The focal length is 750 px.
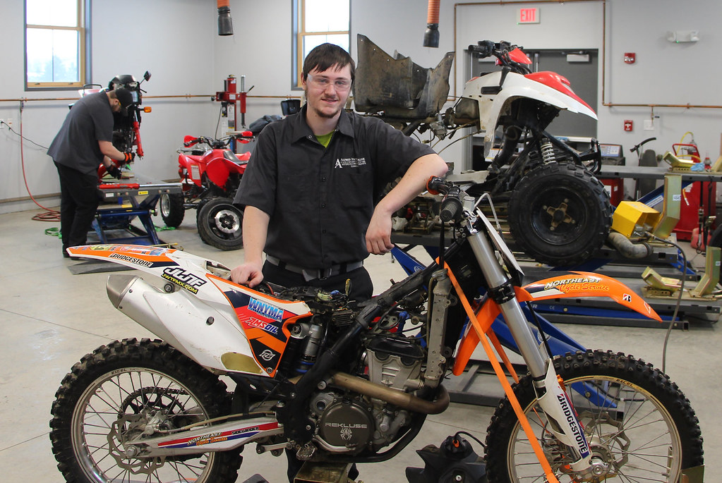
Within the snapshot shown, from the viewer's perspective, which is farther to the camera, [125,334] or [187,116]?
[187,116]

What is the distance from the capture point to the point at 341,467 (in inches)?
102

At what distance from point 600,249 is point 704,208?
4001mm

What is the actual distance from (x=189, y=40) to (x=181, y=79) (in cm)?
62

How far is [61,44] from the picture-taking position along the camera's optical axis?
10.1 m

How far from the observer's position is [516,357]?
4.44 m

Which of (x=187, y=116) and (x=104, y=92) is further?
(x=187, y=116)

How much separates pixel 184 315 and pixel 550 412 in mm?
1219

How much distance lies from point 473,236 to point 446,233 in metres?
2.14

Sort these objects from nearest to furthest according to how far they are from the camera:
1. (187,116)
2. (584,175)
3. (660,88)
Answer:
(584,175) → (660,88) → (187,116)

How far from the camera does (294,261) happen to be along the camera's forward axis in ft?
8.97

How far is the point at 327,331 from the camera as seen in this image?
252 centimetres

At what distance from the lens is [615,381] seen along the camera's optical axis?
7.95 feet

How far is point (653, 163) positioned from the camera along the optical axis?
8805 millimetres

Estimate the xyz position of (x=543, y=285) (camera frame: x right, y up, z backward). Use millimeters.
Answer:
(625, -150, -2562)

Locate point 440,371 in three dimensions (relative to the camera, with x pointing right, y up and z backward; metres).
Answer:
(0.26, -0.42, -2.43)

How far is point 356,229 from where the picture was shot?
107 inches

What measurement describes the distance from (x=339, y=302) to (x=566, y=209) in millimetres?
2239

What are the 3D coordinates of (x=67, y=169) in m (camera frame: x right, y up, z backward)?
(-2.62, 0.64, -6.69)

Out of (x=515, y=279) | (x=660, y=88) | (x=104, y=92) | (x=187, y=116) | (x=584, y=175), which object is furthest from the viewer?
(x=187, y=116)

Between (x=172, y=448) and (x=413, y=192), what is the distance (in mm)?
1203

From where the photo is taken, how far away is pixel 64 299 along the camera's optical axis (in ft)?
18.8

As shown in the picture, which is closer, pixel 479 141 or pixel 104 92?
pixel 104 92
